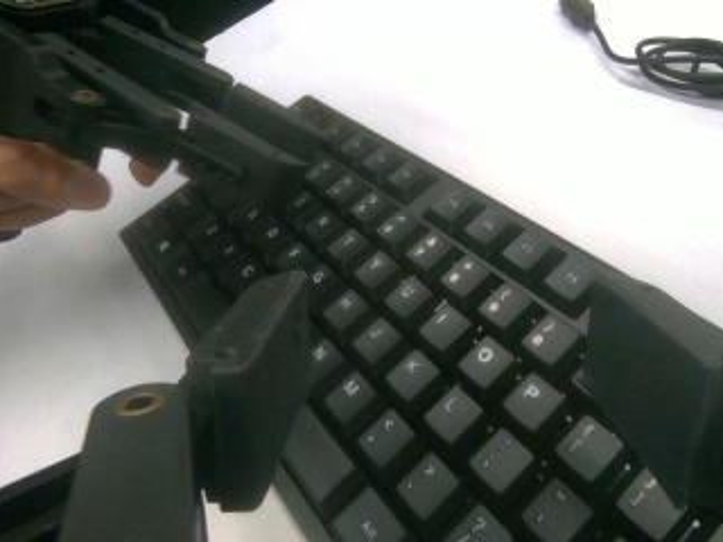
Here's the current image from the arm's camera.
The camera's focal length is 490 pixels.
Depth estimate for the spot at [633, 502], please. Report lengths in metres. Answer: 0.116m
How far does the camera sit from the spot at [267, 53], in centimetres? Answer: 37.7cm
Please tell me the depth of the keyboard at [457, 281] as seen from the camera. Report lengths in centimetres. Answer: 17.2cm
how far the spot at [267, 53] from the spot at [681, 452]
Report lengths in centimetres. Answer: 38.2cm
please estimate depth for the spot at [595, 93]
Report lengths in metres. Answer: 0.243m
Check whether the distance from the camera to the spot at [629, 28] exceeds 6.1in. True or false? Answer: true
